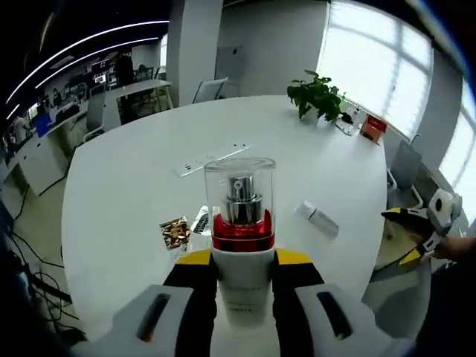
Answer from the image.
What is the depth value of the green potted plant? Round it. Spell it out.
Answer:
Seventy-four centimetres
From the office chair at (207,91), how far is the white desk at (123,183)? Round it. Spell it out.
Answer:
Ninety-six centimetres
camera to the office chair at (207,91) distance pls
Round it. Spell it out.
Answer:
One hundred five centimetres
